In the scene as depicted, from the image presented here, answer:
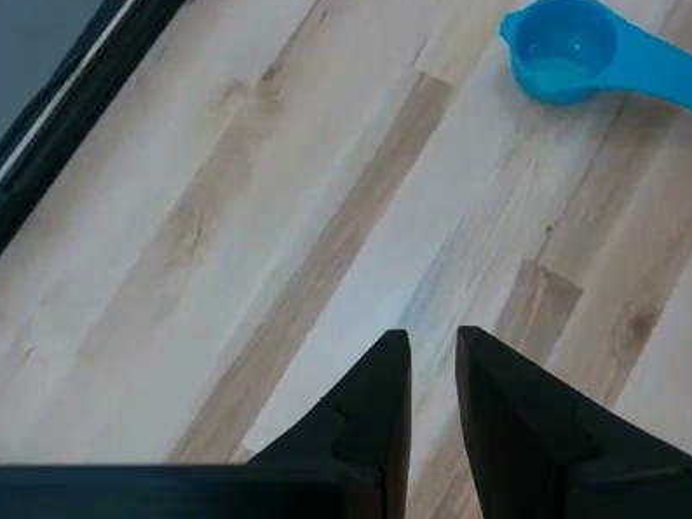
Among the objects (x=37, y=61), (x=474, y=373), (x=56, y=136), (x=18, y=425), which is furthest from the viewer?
(x=37, y=61)

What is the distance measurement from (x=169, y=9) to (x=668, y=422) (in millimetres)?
441

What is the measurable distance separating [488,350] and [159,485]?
0.065 m

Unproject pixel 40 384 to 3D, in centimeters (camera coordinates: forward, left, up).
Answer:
(38.3, 20.1, -8.2)

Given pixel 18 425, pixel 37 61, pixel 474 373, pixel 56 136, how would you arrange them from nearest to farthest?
pixel 474 373
pixel 18 425
pixel 56 136
pixel 37 61

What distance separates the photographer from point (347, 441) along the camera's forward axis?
63mm

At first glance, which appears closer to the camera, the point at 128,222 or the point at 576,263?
the point at 576,263

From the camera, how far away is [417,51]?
39.1cm

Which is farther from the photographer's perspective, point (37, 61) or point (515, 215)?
point (37, 61)

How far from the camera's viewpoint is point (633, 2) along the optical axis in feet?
1.210

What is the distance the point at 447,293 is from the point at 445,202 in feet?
0.194

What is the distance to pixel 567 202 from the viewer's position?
344mm

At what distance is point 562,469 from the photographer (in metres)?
0.057

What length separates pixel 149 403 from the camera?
36.5cm

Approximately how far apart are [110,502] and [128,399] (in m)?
0.363

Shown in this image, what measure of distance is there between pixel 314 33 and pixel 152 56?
0.412 feet

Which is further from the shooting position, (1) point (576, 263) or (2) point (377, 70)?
(2) point (377, 70)

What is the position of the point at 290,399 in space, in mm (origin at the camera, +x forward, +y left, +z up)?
(348, 33, -86)

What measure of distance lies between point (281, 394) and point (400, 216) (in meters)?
0.134

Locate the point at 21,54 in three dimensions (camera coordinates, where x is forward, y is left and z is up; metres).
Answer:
(1.597, 0.895, 0.568)

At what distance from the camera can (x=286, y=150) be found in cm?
39.1

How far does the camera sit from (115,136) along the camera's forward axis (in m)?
0.420

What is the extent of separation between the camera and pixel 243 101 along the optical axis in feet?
1.337
